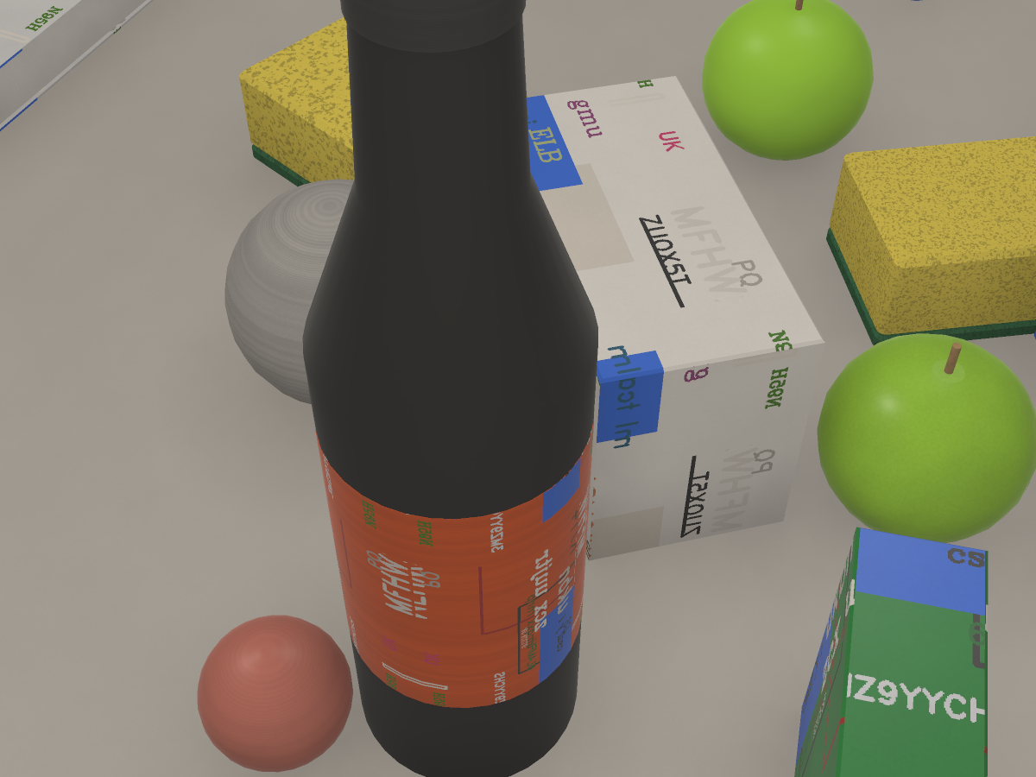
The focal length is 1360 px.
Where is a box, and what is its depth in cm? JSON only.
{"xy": [674, 319], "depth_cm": 36.2}
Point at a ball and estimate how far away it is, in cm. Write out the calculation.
Location: (274, 693)
Edge pixels: (197, 693), (352, 693)
Size in pixels = 352 - 197 = 155 px
True size: about 3.9 cm
Depth = focal length * true size / size in pixels = 1360 * 3.9 / 155 = 34.2 cm
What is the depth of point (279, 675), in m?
0.34
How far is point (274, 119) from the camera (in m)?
0.51
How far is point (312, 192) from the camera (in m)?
0.41
